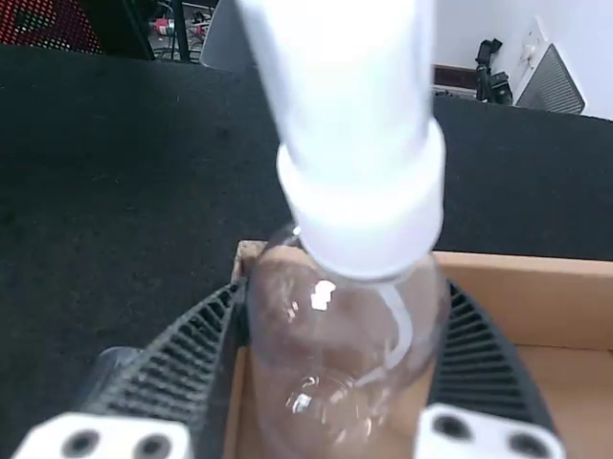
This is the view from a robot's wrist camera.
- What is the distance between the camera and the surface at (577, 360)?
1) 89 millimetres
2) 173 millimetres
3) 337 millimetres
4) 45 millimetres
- 2
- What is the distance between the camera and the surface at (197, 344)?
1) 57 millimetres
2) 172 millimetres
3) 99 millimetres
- 3
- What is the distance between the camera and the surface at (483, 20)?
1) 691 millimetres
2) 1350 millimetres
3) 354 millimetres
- 2
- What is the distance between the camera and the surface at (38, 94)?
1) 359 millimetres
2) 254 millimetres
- 2
